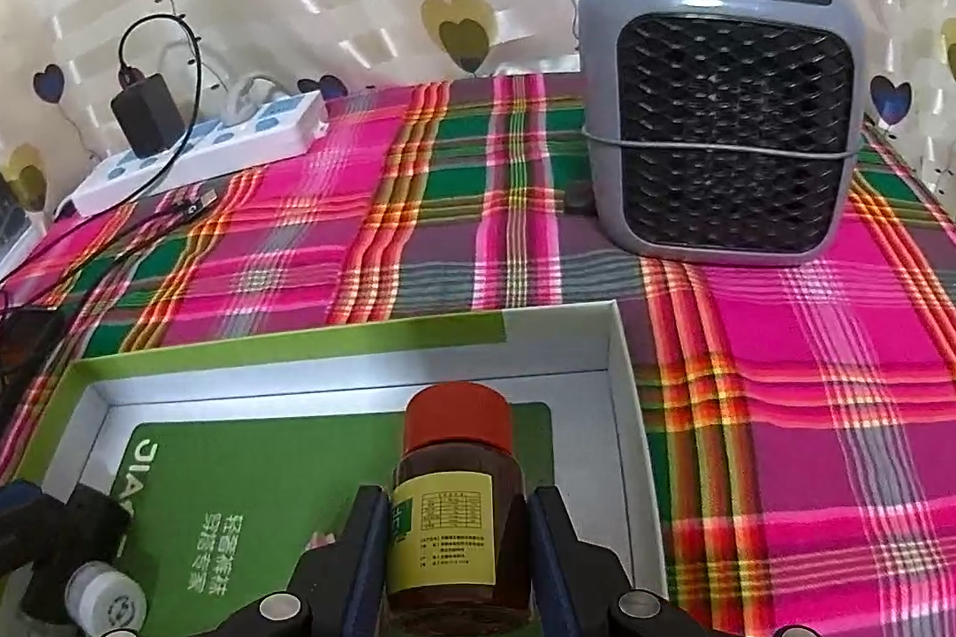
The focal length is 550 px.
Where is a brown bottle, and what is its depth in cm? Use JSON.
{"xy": [458, 556], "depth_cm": 10.0}
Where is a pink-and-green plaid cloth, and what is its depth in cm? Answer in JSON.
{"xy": [870, 468], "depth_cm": 14.7}
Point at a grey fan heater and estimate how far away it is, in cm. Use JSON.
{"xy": [723, 70], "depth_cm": 15.3}
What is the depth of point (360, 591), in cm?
8.5
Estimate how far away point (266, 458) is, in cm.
19.7
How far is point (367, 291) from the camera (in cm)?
25.2
